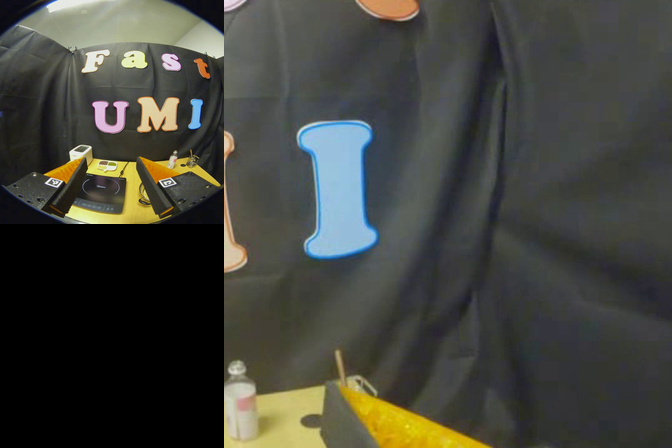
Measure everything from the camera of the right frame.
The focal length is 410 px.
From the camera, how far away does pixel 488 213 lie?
1101 mm

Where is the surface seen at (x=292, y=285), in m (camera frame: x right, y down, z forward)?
(-0.329, 0.153, 0.803)

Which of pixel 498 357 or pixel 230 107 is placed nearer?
pixel 230 107

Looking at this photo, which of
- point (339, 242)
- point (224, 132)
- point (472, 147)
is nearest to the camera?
point (224, 132)

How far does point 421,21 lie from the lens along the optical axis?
0.99 m

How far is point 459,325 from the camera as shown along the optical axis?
3.676ft

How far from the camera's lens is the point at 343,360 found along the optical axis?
882 mm

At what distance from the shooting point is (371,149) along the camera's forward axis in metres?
0.89

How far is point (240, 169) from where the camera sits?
0.71 meters

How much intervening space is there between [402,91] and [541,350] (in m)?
0.78

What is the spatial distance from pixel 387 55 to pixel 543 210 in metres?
0.56

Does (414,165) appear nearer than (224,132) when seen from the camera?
No

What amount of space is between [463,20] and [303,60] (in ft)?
1.75

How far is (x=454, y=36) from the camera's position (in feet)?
3.37

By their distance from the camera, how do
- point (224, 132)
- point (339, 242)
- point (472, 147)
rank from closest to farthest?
point (224, 132)
point (339, 242)
point (472, 147)

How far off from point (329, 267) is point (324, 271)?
0.055 ft

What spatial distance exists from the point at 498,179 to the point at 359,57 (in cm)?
50.3

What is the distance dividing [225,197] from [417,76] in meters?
0.59

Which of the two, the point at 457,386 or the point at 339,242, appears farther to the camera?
the point at 457,386

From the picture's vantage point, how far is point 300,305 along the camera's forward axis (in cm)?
82.2

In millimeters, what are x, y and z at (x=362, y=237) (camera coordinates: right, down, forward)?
(-192, 33, 884)

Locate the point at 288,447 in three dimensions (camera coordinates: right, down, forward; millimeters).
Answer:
(-237, 477, 606)

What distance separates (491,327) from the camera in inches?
43.01
